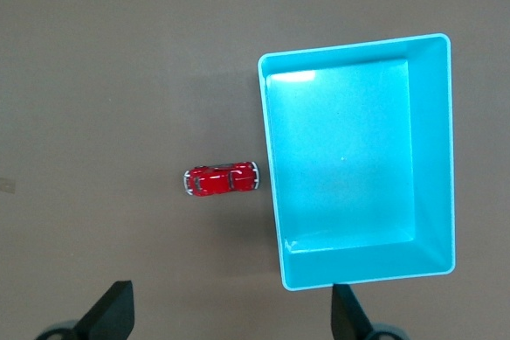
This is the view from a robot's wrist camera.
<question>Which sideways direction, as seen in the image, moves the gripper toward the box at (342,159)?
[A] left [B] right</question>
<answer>B</answer>
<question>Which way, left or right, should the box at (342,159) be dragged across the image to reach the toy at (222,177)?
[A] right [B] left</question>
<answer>B</answer>
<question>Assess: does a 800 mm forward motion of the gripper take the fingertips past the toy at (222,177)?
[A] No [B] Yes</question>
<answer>B</answer>
